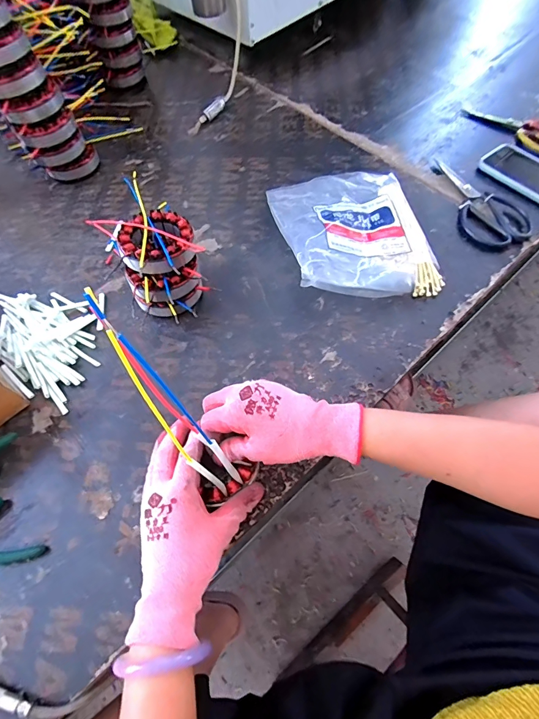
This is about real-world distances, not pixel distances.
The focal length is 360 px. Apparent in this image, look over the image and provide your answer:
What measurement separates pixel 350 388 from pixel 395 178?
1.195 feet

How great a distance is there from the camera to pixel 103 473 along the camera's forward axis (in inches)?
14.97

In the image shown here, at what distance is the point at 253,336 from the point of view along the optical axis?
1.509 ft

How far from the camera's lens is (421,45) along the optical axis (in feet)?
2.708

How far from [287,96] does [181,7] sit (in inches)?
13.45

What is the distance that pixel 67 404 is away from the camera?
41.7 cm

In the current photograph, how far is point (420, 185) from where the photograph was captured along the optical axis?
576mm

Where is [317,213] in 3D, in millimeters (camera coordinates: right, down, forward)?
(69, -210, 526)

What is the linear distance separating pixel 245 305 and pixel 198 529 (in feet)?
0.932

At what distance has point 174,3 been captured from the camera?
2.560 feet

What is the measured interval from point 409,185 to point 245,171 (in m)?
0.266

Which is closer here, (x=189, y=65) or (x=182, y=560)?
(x=182, y=560)

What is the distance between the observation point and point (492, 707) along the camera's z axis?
31.2 cm

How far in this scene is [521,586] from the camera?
38.4 cm

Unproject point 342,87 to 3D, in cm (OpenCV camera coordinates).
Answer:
(14.3, -53.4, 72.2)

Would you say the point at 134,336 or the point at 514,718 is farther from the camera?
the point at 134,336

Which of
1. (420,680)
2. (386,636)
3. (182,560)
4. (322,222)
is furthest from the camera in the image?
(386,636)

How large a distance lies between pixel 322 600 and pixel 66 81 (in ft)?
3.849

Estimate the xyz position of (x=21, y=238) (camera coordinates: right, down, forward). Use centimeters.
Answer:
(-37.8, -18.4, 55.2)

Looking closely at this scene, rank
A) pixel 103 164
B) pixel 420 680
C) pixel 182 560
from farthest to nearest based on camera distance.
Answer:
pixel 103 164
pixel 420 680
pixel 182 560

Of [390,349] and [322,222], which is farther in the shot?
[322,222]

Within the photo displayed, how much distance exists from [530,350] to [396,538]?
66.0 cm

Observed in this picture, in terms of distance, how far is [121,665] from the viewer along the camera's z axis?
254 mm
